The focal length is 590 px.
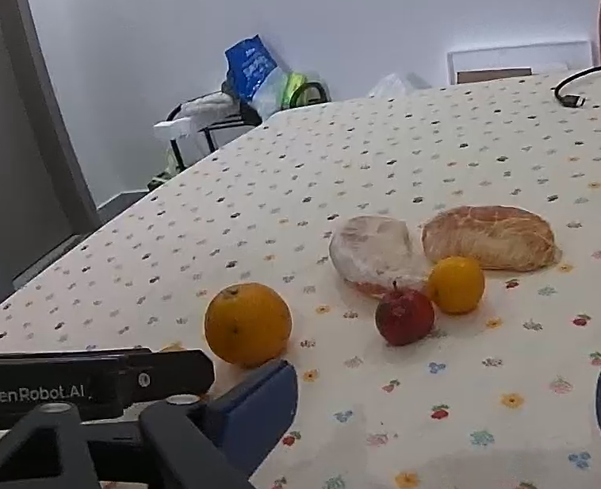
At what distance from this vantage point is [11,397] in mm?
152

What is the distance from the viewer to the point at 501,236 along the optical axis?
27.5cm

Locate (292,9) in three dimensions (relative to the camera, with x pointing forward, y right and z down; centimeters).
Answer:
(199.6, -5.5, -82.5)

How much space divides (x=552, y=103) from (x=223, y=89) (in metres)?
1.837

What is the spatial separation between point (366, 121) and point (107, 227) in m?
0.270

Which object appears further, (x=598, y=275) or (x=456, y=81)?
(x=456, y=81)

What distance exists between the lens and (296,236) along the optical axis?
14.94 inches

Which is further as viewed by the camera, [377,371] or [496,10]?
[496,10]

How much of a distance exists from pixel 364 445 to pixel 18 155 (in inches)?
111.74

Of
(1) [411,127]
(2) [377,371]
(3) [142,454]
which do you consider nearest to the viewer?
(3) [142,454]

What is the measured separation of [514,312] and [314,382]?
90mm

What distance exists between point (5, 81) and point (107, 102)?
541 mm

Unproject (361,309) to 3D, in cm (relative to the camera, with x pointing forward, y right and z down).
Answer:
(28.3, 2.9, 3.1)

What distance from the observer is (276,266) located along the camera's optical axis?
13.83 inches

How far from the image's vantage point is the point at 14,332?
0.382 metres

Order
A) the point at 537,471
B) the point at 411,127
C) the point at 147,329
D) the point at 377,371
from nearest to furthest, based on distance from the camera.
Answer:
the point at 537,471, the point at 377,371, the point at 147,329, the point at 411,127

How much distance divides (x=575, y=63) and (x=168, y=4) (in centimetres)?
160.4

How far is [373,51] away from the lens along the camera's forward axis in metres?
1.916

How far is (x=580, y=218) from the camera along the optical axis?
28.7 cm

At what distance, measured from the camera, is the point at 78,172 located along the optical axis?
109.89 inches

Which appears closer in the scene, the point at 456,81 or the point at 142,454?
the point at 142,454

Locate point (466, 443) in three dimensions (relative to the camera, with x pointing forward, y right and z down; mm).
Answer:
(187, 54, 68)

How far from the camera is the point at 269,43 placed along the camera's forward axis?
6.926 feet
